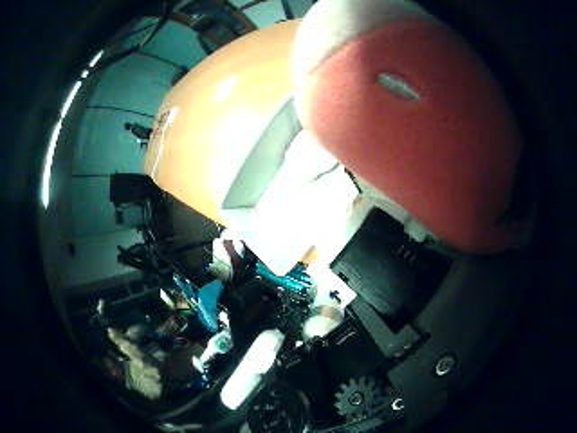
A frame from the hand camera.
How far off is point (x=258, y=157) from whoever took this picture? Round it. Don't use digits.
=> thirty-one centimetres
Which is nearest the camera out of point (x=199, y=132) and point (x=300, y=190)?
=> point (x=300, y=190)
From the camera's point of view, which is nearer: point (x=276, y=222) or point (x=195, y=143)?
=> point (x=276, y=222)
